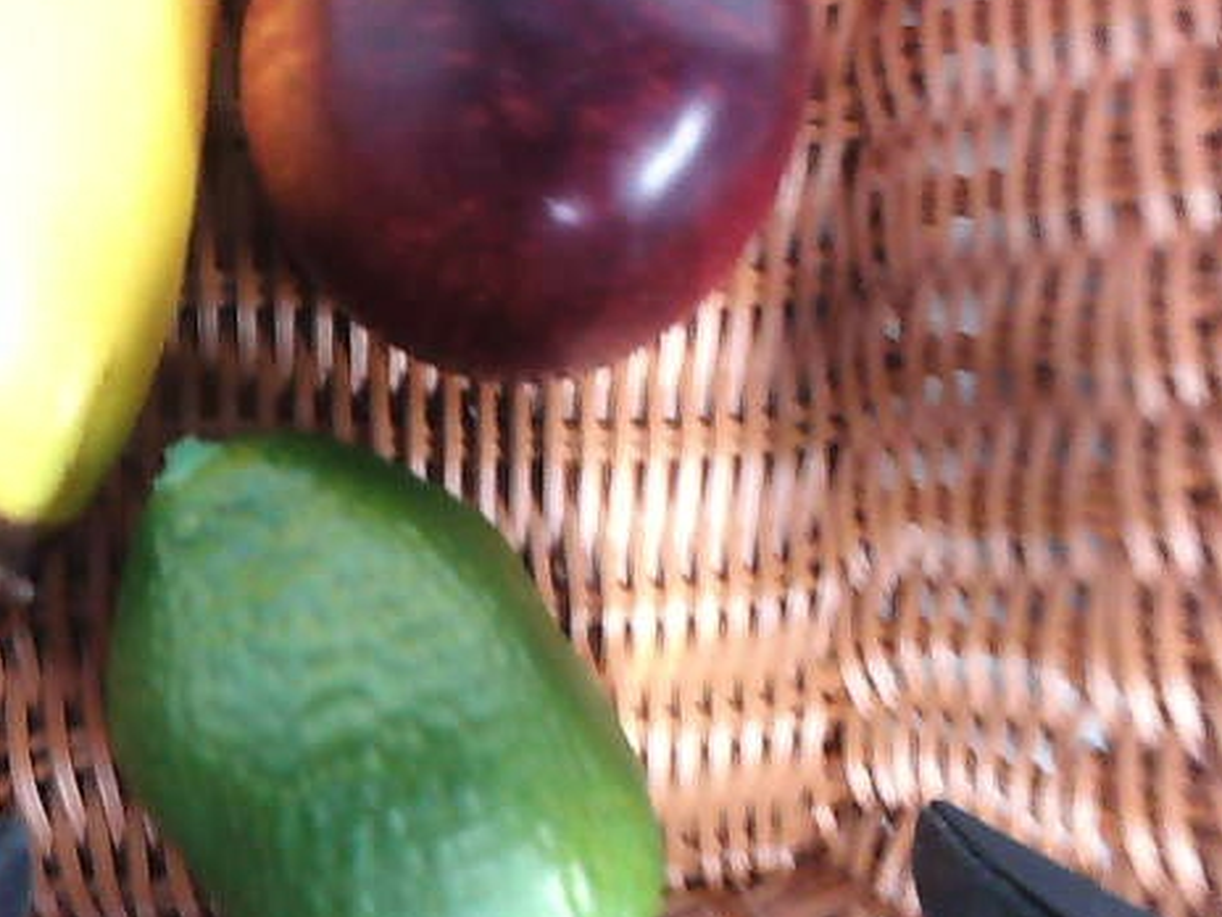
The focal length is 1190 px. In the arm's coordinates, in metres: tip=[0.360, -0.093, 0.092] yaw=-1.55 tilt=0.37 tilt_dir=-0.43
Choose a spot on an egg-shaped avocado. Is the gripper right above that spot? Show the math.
Egg-shaped avocado: at (380, 752)
Going straight down, the gripper lands at: (479, 829)
Gap right in the image ≈ -0.010 m
Gap up in the image ≈ 0.008 m
Image right, in the arm's axes = (cos(yaw), sin(yaw)) = (cos(-1.55), sin(-1.55)) = (0.021, -1.000)
Image up, in the arm's axes = (-sin(yaw), cos(yaw)) = (1.000, 0.021)
Move = gap right × image right + gap up × image up = -0.010 × (0.021, -1.000) + 0.008 × (1.000, 0.021) = (0.008, 0.010) m
Target = tip + move = (0.360, -0.093) + (0.008, 0.010) = (0.368, -0.083) m
Length of the move = √(0.008² + 0.010²) = 0.013 m
Lined up (within 0.02 m)? 0.013 < 0.02, so yes
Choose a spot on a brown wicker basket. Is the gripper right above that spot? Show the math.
Brown wicker basket: at (986, 449)
Going straight down, the gripper lands at: (479, 829)
Gap right in the image ≈ 0.077 m
Gap up in the image ≈ 0.042 m
Image right, in the arm's axes = (cos(yaw), sin(yaw)) = (cos(-1.55), sin(-1.55)) = (0.021, -1.000)
Image up, in the arm's axes = (-sin(yaw), cos(yaw)) = (1.000, 0.021)
Move = gap right × image right + gap up × image up = 0.077 × (0.021, -1.000) + 0.042 × (1.000, 0.021) = (0.044, -0.076) m
Target = tip + move = (0.360, -0.093) + (0.044, -0.076) = (0.404, -0.169) m
Length of the move = √(0.044² + (-0.076)²) = 0.088 m
Lined up (within 0.02 m)? 0.088 ≥ 0.02, so no
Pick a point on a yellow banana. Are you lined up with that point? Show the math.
Yellow banana: at (27, 185)
Going straight down, the gripper lands at: (479, 829)
Gap right in the image ≈ -0.048 m
Gap up in the image ≈ 0.071 m
Image right, in the arm's axes = (cos(yaw), sin(yaw)) = (cos(-1.55), sin(-1.55)) = (0.021, -1.000)
Image up, in the arm's axes = (-sin(yaw), cos(yaw)) = (1.000, 0.021)
Move = gap right × image right + gap up × image up = -0.048 × (0.021, -1.000) + 0.071 × (1.000, 0.021) = (0.070, 0.049) m
Target = tip + move = (0.360, -0.093) + (0.070, 0.049) = (0.430, -0.044) m
Length of the move = √(0.070² + 0.049²) = 0.085 m
Lined up (within 0.02 m)? 0.085 ≥ 0.02, so no
